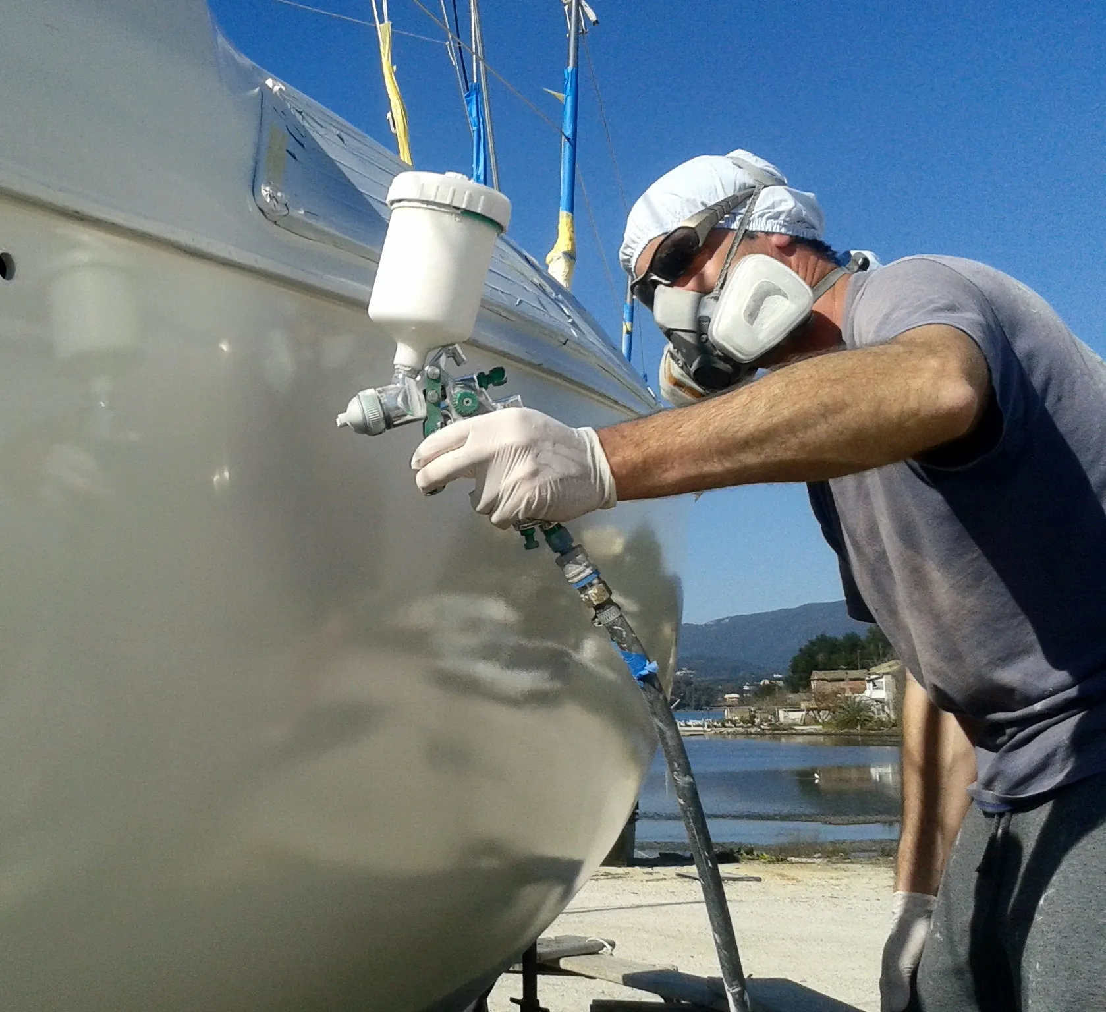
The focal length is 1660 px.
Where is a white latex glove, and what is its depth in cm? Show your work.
Pixel: (520, 466)
Edges: (416, 450), (613, 481)
Size in pixels = √((613 - 416)² + (481 - 450)²) = 199 px
Physical size ≈ 16.7 cm
Distance = focal length · physical size / size in pixels = 1660 · 16.7 / 199 = 139.3 cm
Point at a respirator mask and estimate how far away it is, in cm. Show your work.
Pixel: (734, 300)
Edges: (689, 375), (782, 180)
Size in pixels = √((782 - 689)² + (375 - 180)²) = 216 px
Physical size ≈ 22.6 cm
Distance = focal length · physical size / size in pixels = 1660 · 22.6 / 216 = 173.7 cm
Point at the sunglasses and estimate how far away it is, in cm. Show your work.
Pixel: (688, 244)
Edges: (634, 296), (759, 185)
Size in pixels = √((759 - 634)² + (296 - 185)²) = 167 px
Physical size ≈ 17.9 cm
Distance = focal length · physical size / size in pixels = 1660 · 17.9 / 167 = 177.9 cm
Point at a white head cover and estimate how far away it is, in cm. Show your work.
Pixel: (711, 190)
Edges: (630, 213), (813, 195)
Size in pixels = √((813 - 630)² + (213 - 195)²) = 184 px
Physical size ≈ 20.0 cm
Distance = focal length · physical size / size in pixels = 1660 · 20.0 / 184 = 180.4 cm
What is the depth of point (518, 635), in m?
1.563
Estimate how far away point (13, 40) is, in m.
1.223
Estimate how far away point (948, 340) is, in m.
1.428
